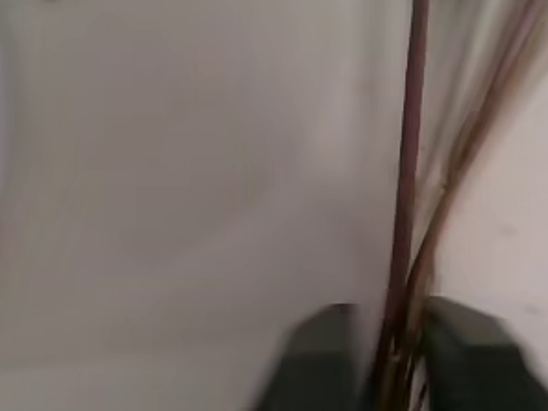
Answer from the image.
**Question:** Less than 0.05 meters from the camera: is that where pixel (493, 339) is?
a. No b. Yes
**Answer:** a

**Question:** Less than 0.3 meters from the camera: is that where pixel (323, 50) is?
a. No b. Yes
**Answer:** b

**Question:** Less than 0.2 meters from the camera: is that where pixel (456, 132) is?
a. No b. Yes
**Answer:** b

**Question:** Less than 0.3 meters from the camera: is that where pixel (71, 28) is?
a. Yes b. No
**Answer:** a

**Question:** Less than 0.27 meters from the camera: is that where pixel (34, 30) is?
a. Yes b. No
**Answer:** a

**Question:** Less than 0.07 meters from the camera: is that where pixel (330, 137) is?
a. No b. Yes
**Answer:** a

